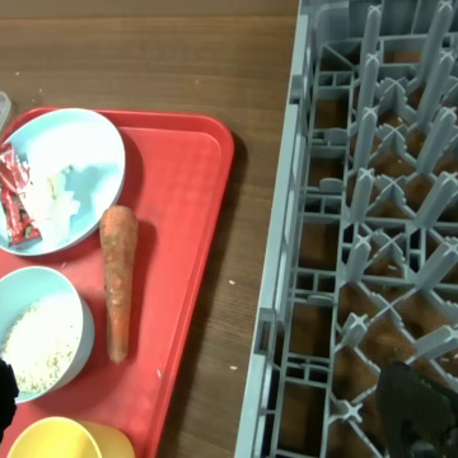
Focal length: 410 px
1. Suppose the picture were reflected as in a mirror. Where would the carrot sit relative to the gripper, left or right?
Right.
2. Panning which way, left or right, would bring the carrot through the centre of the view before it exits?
Left.
